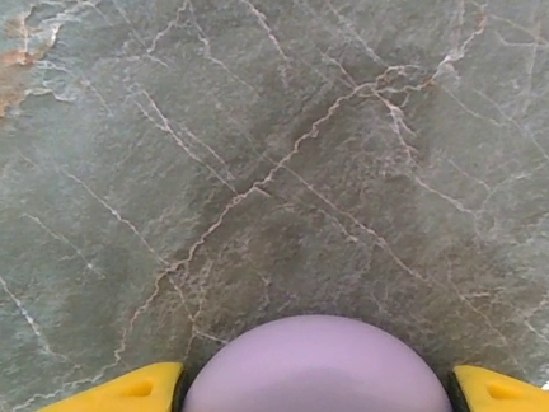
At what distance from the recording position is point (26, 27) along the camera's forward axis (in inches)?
3.55

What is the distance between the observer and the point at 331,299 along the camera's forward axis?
3.61 inches

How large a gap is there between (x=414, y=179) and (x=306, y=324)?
3.1 centimetres

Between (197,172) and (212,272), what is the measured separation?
0.74 inches

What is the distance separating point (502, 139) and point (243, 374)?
2.30 inches

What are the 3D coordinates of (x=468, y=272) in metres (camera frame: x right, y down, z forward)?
(0.035, 0.012, 0.087)

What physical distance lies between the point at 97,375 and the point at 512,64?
0.317 ft

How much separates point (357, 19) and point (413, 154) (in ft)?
0.08

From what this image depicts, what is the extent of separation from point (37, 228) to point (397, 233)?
67mm

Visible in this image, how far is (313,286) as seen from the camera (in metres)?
0.09

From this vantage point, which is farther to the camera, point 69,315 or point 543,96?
point 69,315

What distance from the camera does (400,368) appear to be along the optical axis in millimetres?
79

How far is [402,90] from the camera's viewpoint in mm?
83

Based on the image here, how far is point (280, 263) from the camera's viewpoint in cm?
9.2

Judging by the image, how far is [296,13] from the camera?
3.27 inches

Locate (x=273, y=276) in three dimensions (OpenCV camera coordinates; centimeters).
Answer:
(0.0, 1.3, 9.2)

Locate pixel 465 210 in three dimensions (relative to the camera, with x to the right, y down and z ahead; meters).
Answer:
(0.034, 0.001, 0.085)

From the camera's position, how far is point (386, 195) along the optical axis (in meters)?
0.09

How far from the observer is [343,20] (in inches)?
3.23
